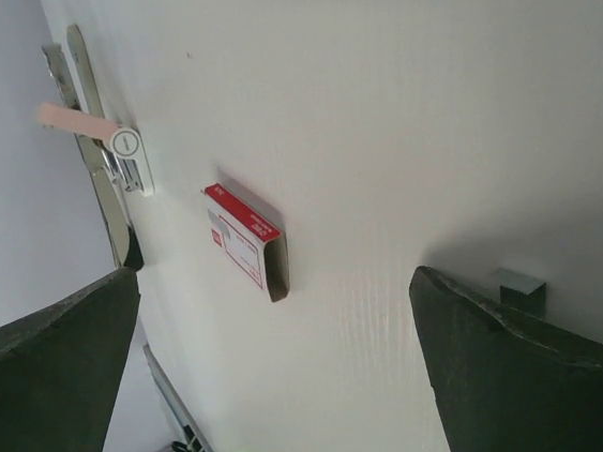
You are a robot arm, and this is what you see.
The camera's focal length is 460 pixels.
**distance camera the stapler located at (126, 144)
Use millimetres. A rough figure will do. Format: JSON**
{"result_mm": 376}

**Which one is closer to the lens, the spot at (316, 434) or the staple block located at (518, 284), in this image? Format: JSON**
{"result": "staple block located at (518, 284)"}

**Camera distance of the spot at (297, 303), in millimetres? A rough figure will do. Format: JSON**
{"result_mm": 240}

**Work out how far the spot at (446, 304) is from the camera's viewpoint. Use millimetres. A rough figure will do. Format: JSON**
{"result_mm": 121}

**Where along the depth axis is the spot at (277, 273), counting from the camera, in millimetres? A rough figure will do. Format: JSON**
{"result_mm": 242}

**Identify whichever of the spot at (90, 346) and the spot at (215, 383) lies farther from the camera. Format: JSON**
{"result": "spot at (215, 383)"}

